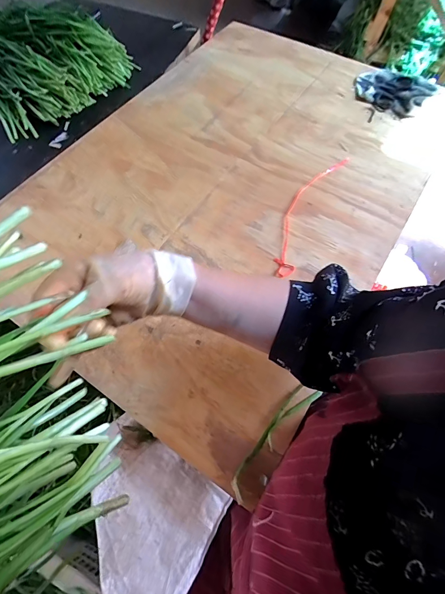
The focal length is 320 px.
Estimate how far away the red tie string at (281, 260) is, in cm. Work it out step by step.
Edges: (343, 159), (284, 278)
Real size ≈ 22.8 cm
Size in pixels = √((343 - 284)² + (278 - 159)²) = 133 px
Depth = focal length · real size / size in pixels = 320 · 22.8 / 133 = 54.9 cm
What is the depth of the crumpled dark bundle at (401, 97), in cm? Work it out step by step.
Edges: (356, 77), (434, 94)
Real size ≈ 17.0 cm
Size in pixels = √((434 - 356)² + (94 - 77)²) = 80 px
Depth = focal length · real size / size in pixels = 320 · 17.0 / 80 = 68.0 cm
